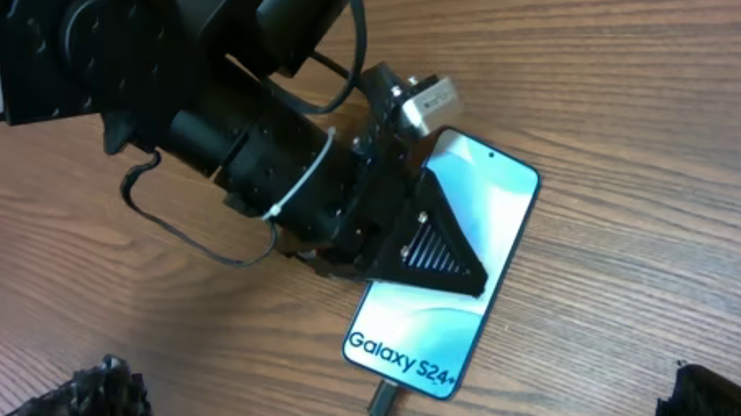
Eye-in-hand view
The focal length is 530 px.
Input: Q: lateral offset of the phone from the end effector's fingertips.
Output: Just about 0.002 m to the left.
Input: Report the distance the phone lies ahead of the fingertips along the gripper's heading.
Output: Close to 0.194 m.
